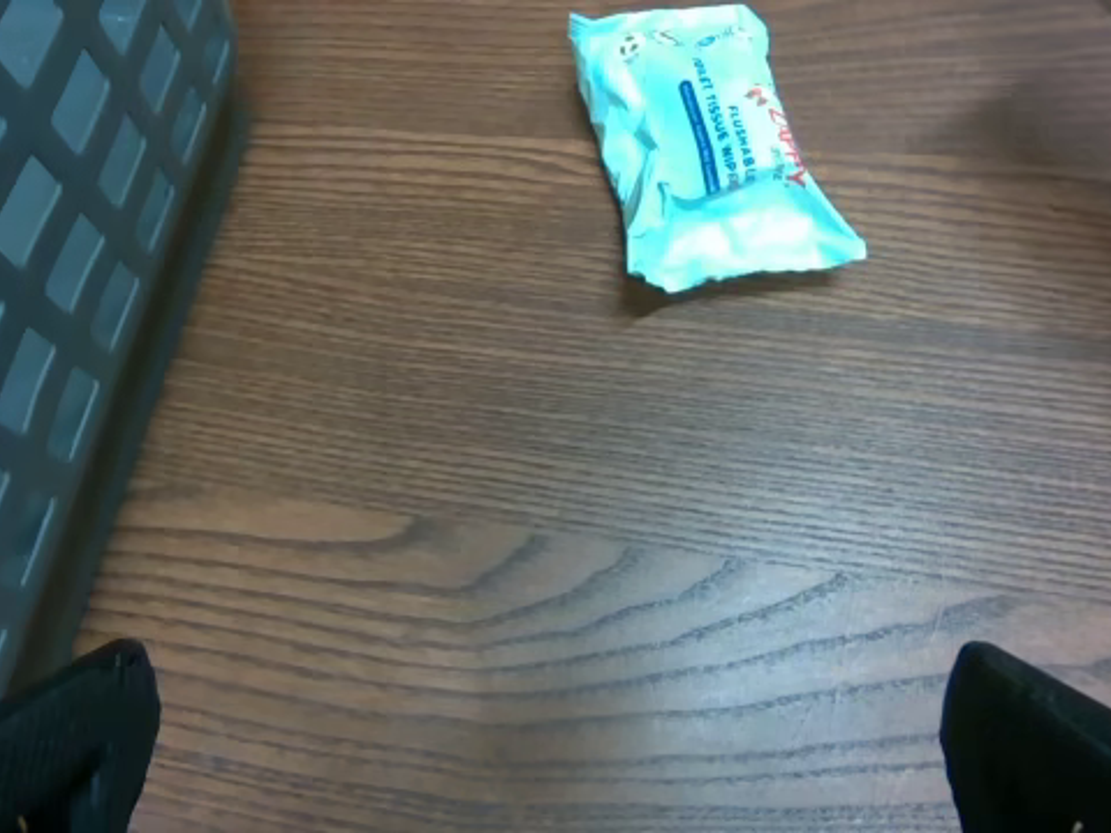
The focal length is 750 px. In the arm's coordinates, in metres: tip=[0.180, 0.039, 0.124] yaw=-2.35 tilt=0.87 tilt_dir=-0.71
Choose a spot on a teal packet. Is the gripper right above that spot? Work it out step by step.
Teal packet: pixel (732, 216)
Going straight down, the gripper lands at: (571, 719)
Gap right in the picture ≈ 0.056 m
Gap up in the picture ≈ 0.155 m
Picture right, in the arm's axes = (cos(yaw), sin(yaw)) = (cos(-2.35), sin(-2.35)) = (-0.703, -0.711)
Picture up, in the arm's axes = (-sin(yaw), cos(yaw)) = (0.711, -0.703)
Move = gap right × picture right + gap up × picture up = 0.056 × (-0.703, -0.711) + 0.155 × (0.711, -0.703) = (0.071, -0.149) m
New position = tip + move = (0.180, 0.039) + (0.071, -0.149) = (0.251, -0.110) m
Distance to move = √(0.071² + (-0.149)²) = 0.165 m
Lined up (within 0.02 m)? 0.165 ≥ 0.02, so no
